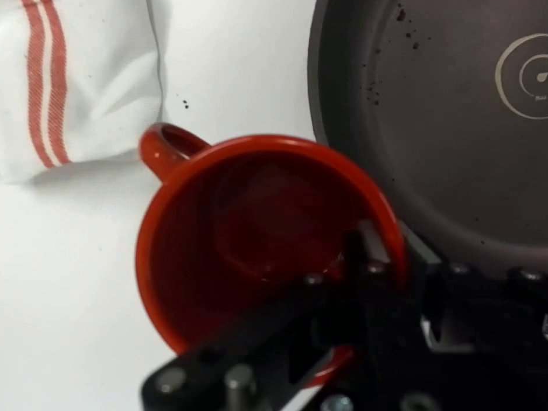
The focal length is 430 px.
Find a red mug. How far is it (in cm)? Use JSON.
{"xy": [263, 195], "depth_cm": 20.3}
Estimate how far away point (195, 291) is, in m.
0.18
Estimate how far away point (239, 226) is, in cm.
20.7
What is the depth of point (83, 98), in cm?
29.8
